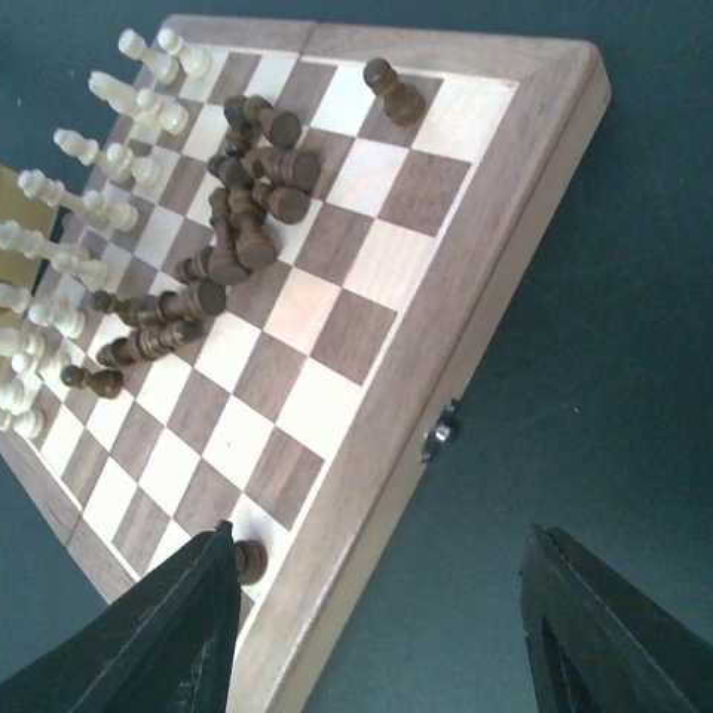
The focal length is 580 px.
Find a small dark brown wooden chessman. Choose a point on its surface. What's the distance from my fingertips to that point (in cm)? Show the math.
Where the fingertips would meet: at (379, 560), depth ≈ 9.6 cm
Small dark brown wooden chessman: at (403, 100), depth ≈ 22.4 cm
Ahead = object depth - fingertip depth = 22.4 - 9.6 = 12.8 cm
Right of the fingertips ≈ 1.3 cm
Down from the fingertips ≈ -13.3 cm
Distance = sqrt(ahead^2 + right^2 + down^2) = sqrt(12.8^2 + 1.3^2 + (-13.3)^2) = 18.5 cm
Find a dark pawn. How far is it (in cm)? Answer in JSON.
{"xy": [287, 204], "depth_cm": 24.3}
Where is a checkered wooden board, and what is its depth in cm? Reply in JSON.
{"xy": [230, 430], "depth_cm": 24.7}
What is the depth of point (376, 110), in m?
0.244
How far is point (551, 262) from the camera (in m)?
0.213
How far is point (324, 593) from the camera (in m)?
0.206
